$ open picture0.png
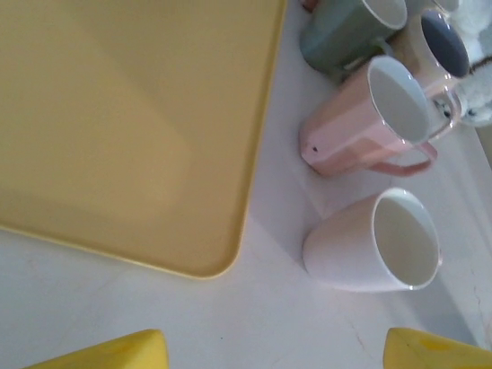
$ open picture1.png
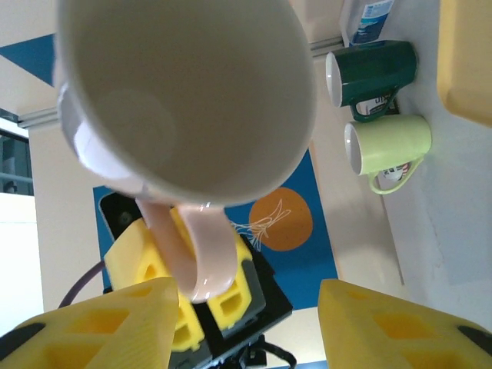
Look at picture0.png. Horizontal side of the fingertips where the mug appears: right
